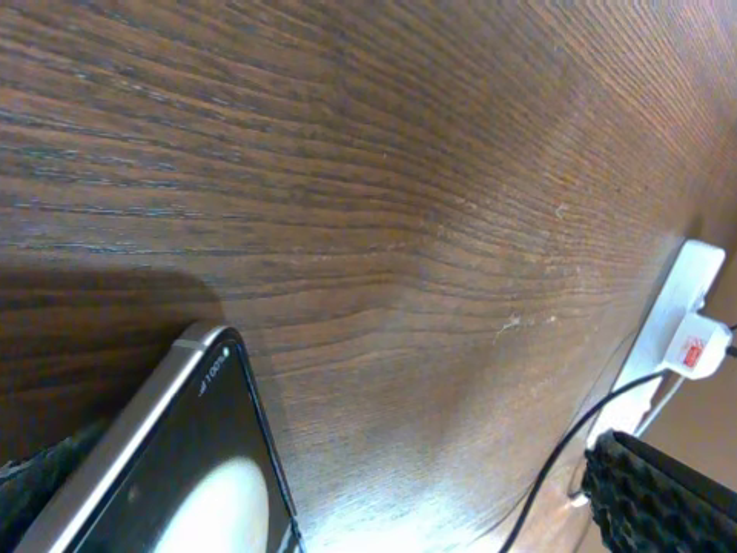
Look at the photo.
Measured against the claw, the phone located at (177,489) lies left.
